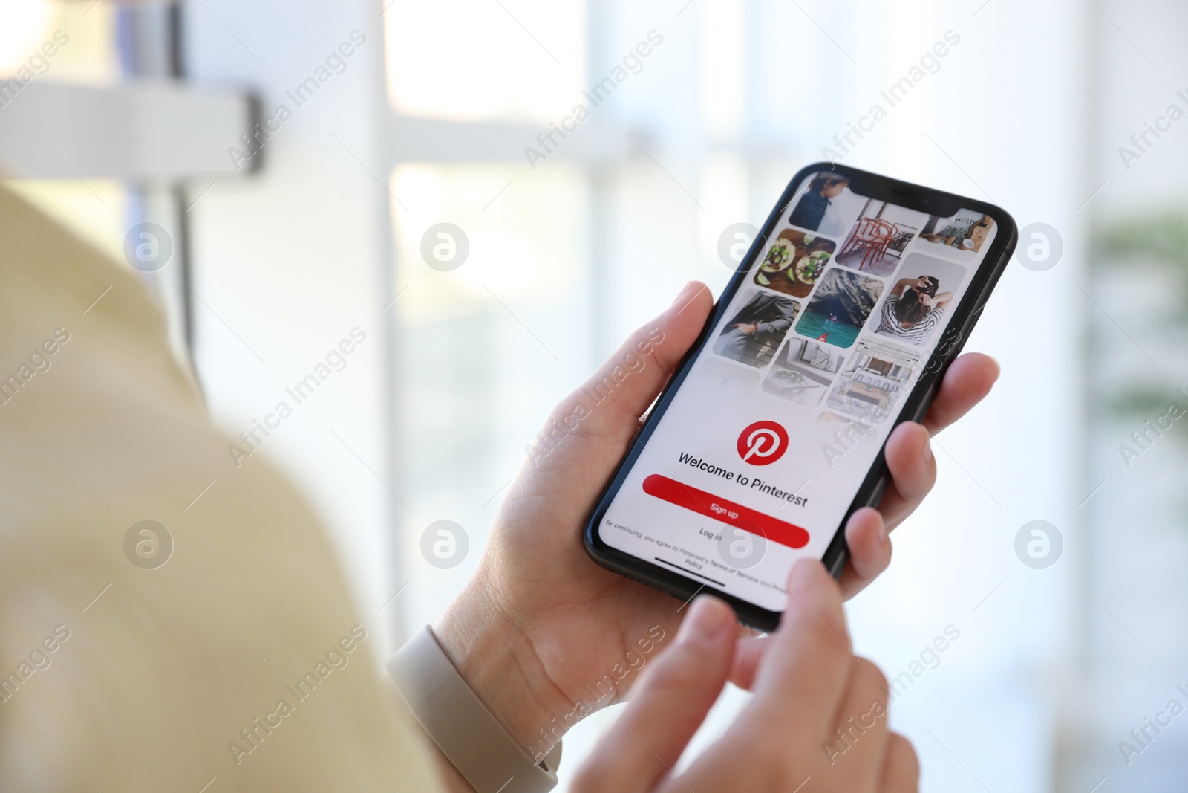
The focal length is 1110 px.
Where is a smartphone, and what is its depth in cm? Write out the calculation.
Location: (799, 388)
Edges: (656, 584), (941, 192)
Size in pixels = √((941 - 656)² + (584 - 192)²) = 485 px
Real size ≈ 15.0 cm
Distance from the camera = focal length × real size / size in pixels = 1110 × 15.0 / 485 = 34.3 cm
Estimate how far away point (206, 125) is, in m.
0.401
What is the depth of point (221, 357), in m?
0.453
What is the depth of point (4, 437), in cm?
14.1
